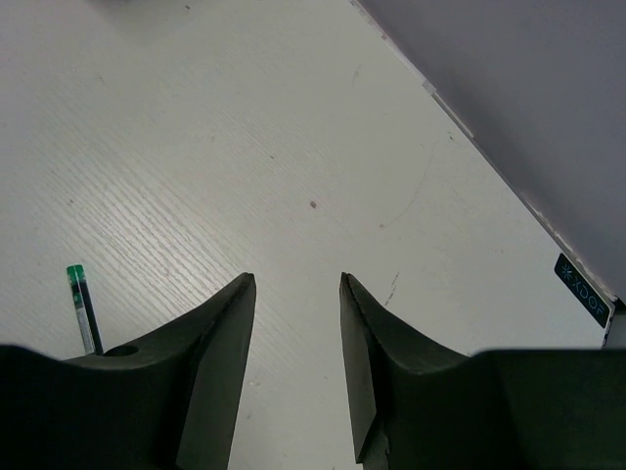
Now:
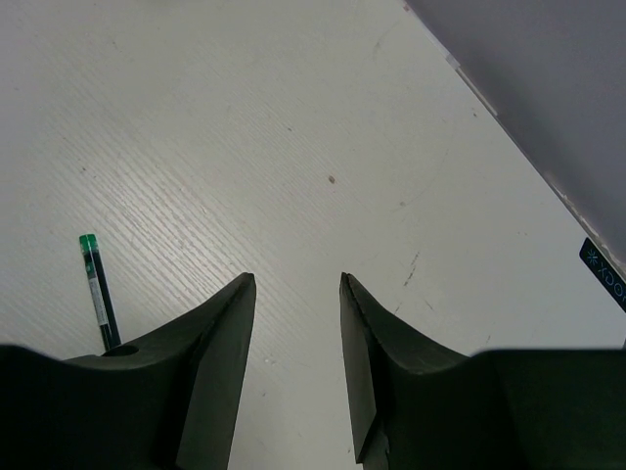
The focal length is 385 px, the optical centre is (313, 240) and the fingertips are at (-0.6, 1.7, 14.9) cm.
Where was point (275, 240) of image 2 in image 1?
[259, 265]
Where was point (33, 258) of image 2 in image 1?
[21, 289]
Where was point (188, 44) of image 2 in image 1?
[172, 77]
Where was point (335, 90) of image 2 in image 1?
[316, 118]
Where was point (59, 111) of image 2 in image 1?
[47, 145]
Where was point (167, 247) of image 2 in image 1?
[153, 275]
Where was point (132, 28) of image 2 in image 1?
[118, 63]
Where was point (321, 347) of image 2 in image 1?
[305, 368]
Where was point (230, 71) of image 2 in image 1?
[213, 102]
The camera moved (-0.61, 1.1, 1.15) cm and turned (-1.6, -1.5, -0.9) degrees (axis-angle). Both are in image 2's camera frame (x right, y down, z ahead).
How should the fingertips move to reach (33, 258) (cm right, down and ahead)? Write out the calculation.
Same point in image 1: (21, 289)
Lens distortion: small, but the point shifts too little to triangulate reliably
Depth ≈ 23.5 cm
Right of the camera ≈ -17.3 cm
Down from the camera ≈ 1.1 cm
From the fingertips = (right, down, depth) - fingertips = (-17.3, 1.1, 23.5) - (-0.6, 1.7, 14.9) = (-16.7, -0.6, 8.6) cm
Would the fingertips close on that exact spot? no
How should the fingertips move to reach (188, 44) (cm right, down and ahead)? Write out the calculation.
Same point in image 1: (172, 77)
Lens distortion: small
Without the rotation = (172, 77) rotated by (1.6, 1.5, 0.9) degrees = (184, 64)
Shift in y = 64 - 44 = 20 px
Pixels from centre = 64 - 240 = -176 px
Depth = (focal length * move down - pixels from centre * move ahead) / shift = (385 * 1.1 - (-176) * 1.15) / 20 = (423.5 - (-202.4)) / 20 = 625.9 / 20 = 31.3 cm
Right of the camera ≈ -10.3 cm
Down from the camera ≈ -16.2 cm
From the fingertips = (right, down, depth) - fingertips = (-10.3, -16.2, 31.3) - (-0.6, 1.7, 14.9) = (-9.7, -17.9, 16.4) cm
Would the fingertips close on that exact spot? no
